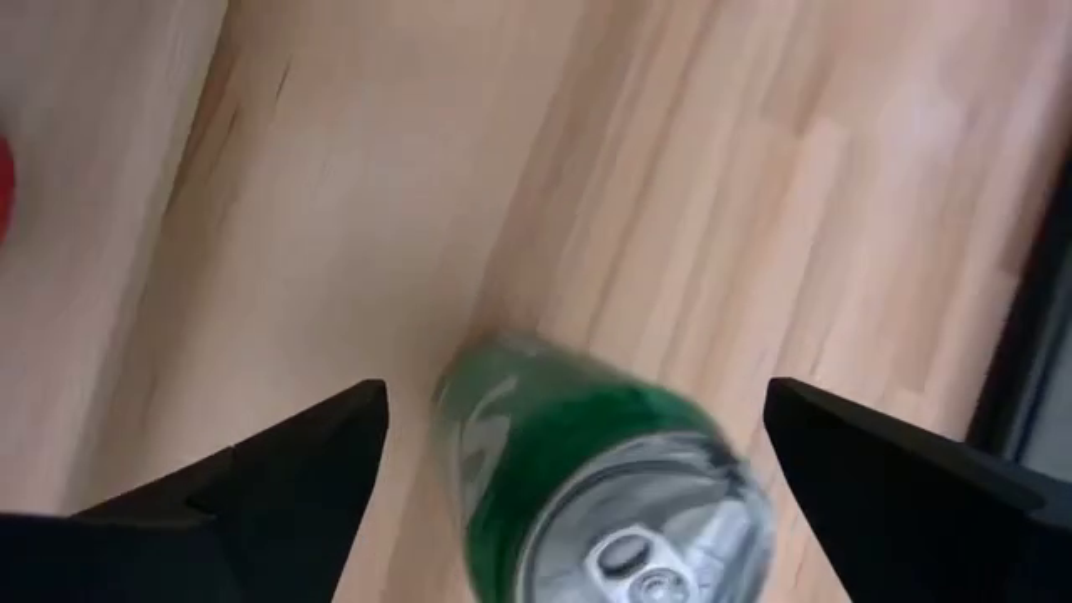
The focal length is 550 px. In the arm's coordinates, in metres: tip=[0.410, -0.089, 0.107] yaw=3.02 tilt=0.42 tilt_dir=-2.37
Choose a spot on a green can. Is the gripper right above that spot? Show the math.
Green can: pixel (615, 510)
Where the gripper would land: (574, 390)
Gap right in the picture ≈ 0.000 m
Gap up in the picture ≈ -0.018 m
Picture right, in the arm's axes = (cos(yaw), sin(yaw)) = (cos(3.02), sin(3.02)) = (-0.993, 0.121)
Picture up, in the arm's axes = (-sin(yaw), cos(yaw)) = (-0.121, -0.993)
Move = gap right × picture right + gap up × picture up = 0.000 × (-0.993, 0.121) + (-0.018) × (-0.121, -0.993) = (0.002, 0.018) m
Goal = tip + move = (0.410, -0.089) + (0.002, 0.018) = (0.412, -0.071) m
Length of the move = √(0.002² + 0.018²) = 0.018 m
Lined up (within 0.02 m)? 0.018 < 0.02, so yes
